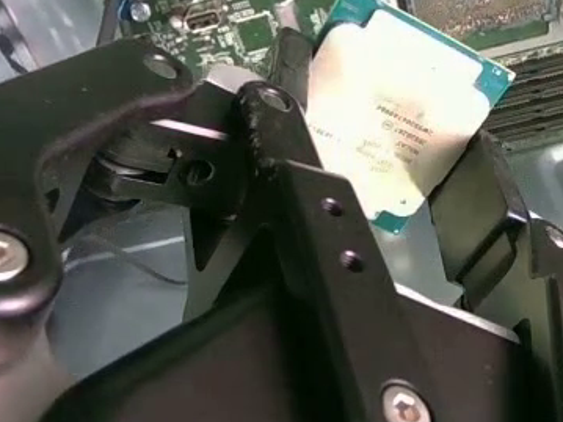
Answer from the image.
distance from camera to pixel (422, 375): 0.069 metres
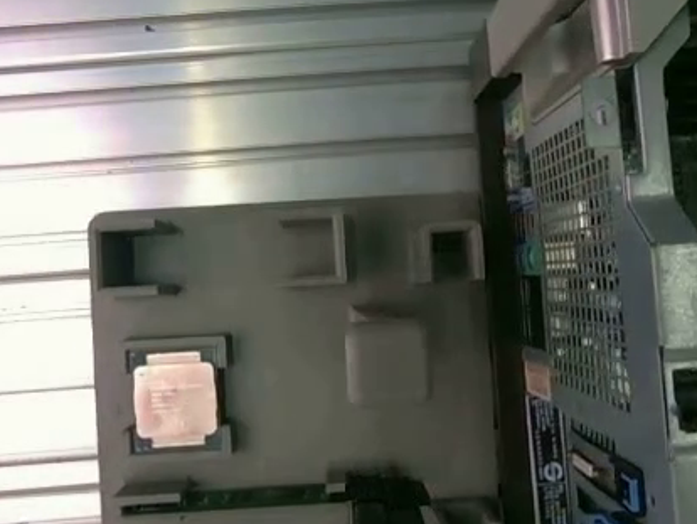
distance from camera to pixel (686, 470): 0.207 metres
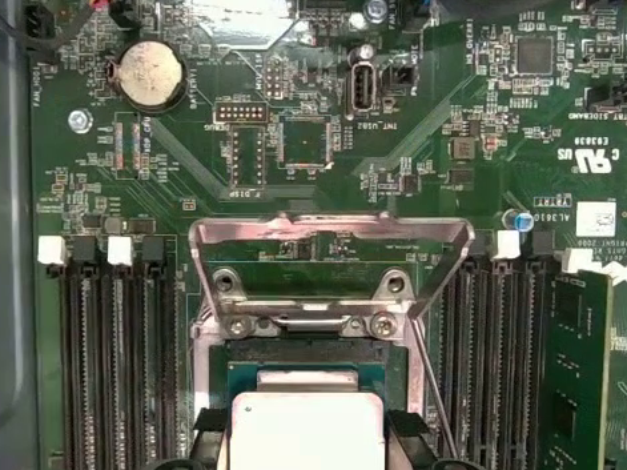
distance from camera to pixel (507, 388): 0.181 metres
